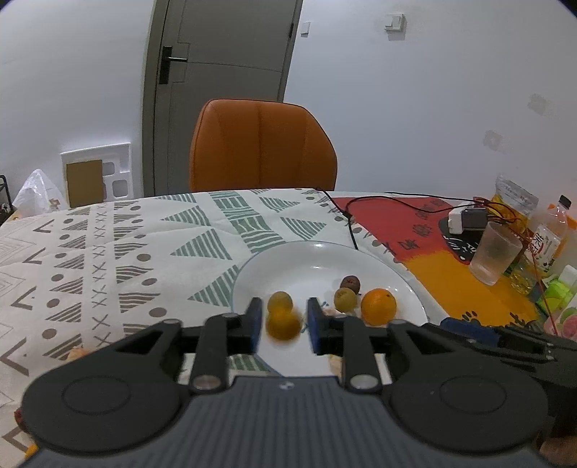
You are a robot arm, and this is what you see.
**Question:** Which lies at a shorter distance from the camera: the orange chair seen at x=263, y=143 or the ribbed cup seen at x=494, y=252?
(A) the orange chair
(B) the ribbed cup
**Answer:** B

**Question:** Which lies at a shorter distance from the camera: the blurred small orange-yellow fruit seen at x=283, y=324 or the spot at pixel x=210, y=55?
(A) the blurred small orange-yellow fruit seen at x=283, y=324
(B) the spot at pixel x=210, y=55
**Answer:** A

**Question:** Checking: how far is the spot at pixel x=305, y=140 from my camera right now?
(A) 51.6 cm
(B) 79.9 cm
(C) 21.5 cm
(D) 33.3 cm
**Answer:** B

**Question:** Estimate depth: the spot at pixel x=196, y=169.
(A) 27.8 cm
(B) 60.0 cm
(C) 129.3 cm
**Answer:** B

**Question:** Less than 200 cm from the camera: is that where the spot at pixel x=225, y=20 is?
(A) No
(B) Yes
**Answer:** B

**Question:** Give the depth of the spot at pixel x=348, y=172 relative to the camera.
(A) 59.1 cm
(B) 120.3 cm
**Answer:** B

